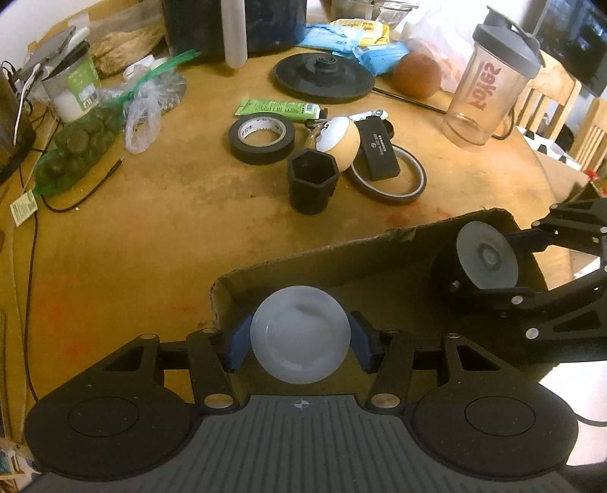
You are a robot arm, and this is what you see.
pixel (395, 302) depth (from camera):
22.3 centimeters.
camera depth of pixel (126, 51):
40.0 centimeters.
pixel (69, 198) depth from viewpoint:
25.8 centimeters.
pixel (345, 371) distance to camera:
19.9 centimeters.
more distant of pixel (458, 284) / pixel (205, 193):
Pixel (205, 193).
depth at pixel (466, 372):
6.6 centimeters.
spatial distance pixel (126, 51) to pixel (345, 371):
69.3 centimeters.
